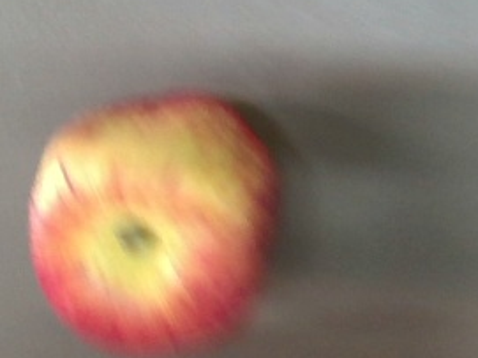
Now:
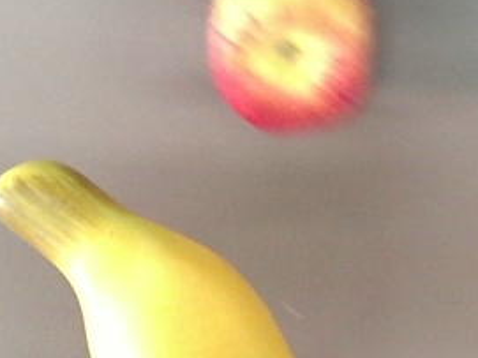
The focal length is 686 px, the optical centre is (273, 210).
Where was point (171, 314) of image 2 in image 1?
out of view
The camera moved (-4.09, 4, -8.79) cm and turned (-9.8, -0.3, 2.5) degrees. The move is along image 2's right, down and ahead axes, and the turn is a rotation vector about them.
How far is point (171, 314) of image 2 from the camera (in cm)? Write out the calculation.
Same point in image 1: out of view, so can't triangulate
Estimated depth ≈ 12.8 cm
